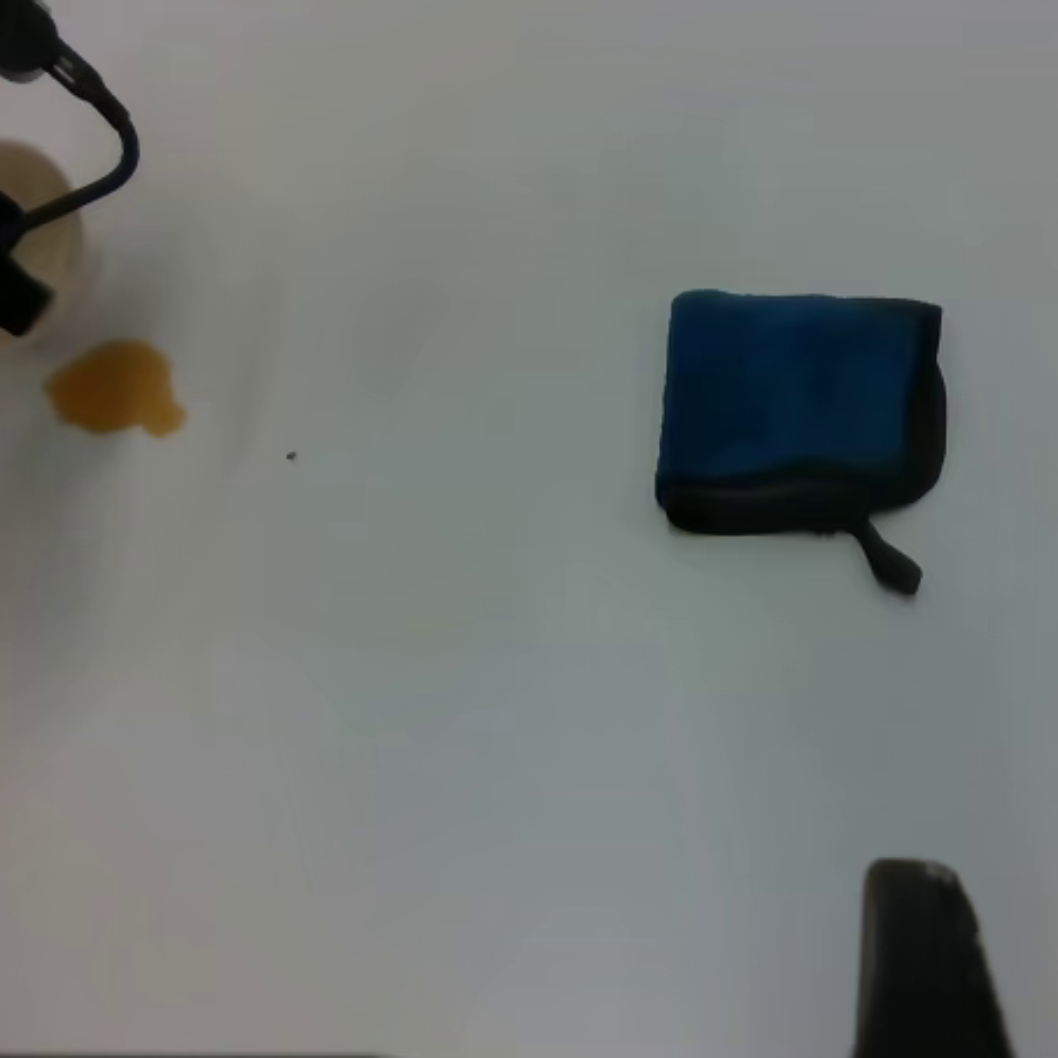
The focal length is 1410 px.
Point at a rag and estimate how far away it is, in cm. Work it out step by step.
Pixel: (793, 408)
Opposite edges: (662, 426), (945, 450)
Size in the image = √((945 − 662)² + (450 − 426)²) = 284 px
Physical size ≈ 11.3 cm
Distance = focal length × physical size / size in the image = 1410 × 11.3 / 284 = 56.1 cm
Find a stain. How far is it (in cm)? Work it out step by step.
Pixel: (117, 388)
Opposite edges: (45, 389), (171, 389)
Size in the image = 171 − 45 = 126 px
Physical size ≈ 5.5 cm
Distance = focal length × physical size / size in the image = 1410 × 5.5 / 126 = 61.5 cm
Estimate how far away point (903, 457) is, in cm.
55.5
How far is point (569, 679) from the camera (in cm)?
53.2
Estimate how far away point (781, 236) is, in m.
0.642
